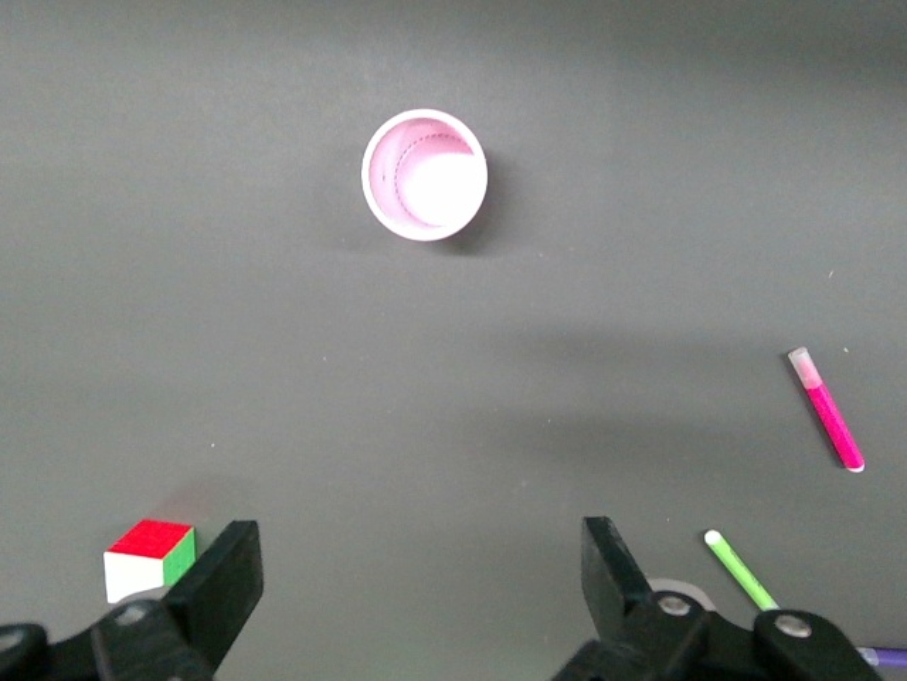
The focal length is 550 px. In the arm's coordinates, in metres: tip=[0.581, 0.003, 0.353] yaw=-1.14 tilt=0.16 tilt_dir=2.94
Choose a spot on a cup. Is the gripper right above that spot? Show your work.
Cup: pixel (423, 163)
Going straight down, the gripper lands at: (483, 330)
Error right in the image ≈ -0.051 m
Error up in the image ≈ 0.149 m
Image right, in the arm's axes = (cos(yaw), sin(yaw)) = (cos(-1.14), sin(-1.14)) = (0.418, -0.909)
Image up, in the arm's axes = (-sin(yaw), cos(yaw)) = (0.909, 0.418)
Move = error right × image right + error up × image up = -0.051 × (0.418, -0.909) + 0.149 × (0.909, 0.418) = (0.114, 0.109) m
New position = tip + move = (0.581, 0.003) + (0.114, 0.109) = (0.695, 0.112) m
Distance to move = √(0.114² + 0.109²) = 0.158 m
Lined up (within 0.02 m)? 0.158 ≥ 0.02, so no
